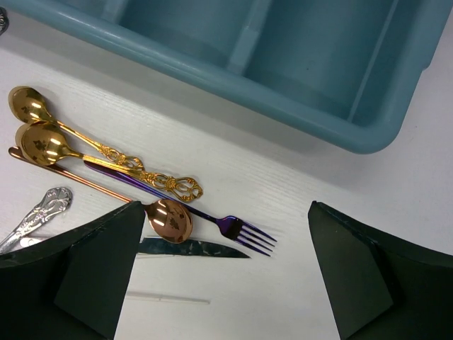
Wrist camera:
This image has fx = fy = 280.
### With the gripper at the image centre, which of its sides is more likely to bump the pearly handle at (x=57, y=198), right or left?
left

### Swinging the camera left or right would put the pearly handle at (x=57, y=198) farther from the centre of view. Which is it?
right

